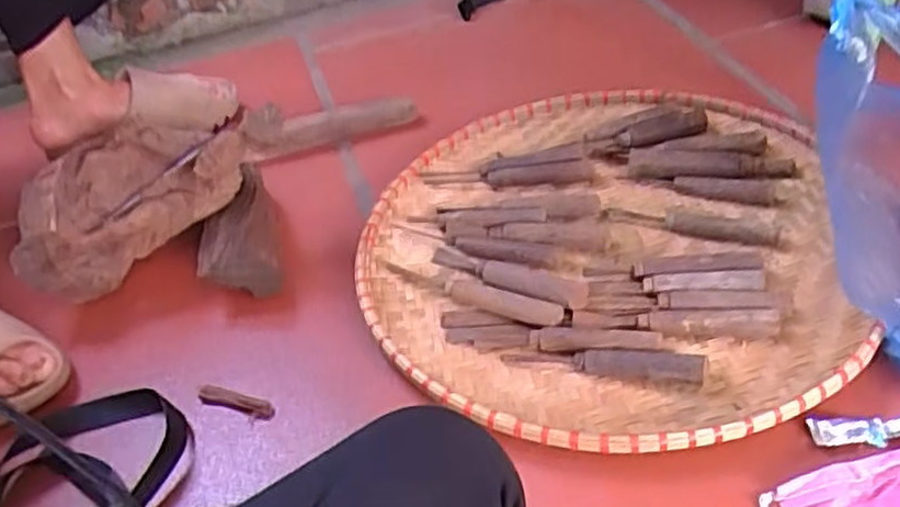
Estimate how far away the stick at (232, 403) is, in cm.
67.0
